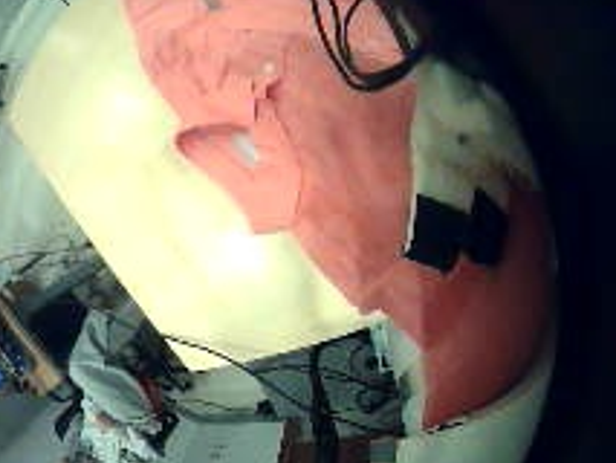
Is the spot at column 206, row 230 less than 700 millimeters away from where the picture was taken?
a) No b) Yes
b)
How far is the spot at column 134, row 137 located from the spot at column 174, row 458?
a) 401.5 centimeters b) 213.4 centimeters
b)
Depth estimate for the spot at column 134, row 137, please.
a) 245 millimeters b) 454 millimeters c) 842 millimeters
a)
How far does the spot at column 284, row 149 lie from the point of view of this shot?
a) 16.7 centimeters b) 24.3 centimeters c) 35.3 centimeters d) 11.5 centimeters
b)
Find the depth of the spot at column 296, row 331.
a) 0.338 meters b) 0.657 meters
a)
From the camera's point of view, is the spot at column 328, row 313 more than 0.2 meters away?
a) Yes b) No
a)
